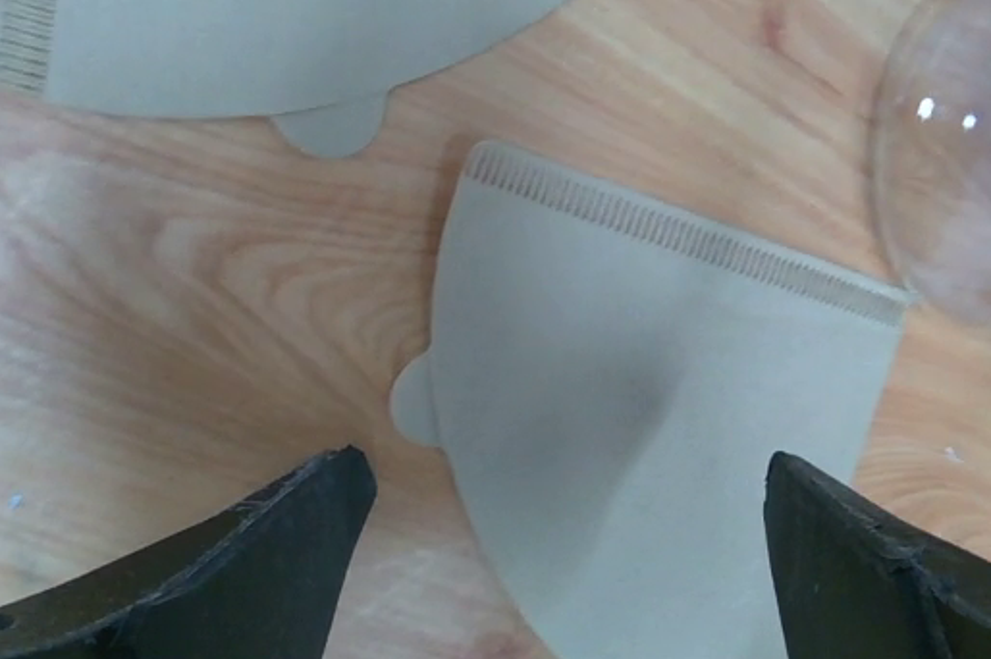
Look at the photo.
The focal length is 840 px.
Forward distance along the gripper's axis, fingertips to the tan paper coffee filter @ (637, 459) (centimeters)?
1.6 centimeters.
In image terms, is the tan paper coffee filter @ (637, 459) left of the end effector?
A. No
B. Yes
A.
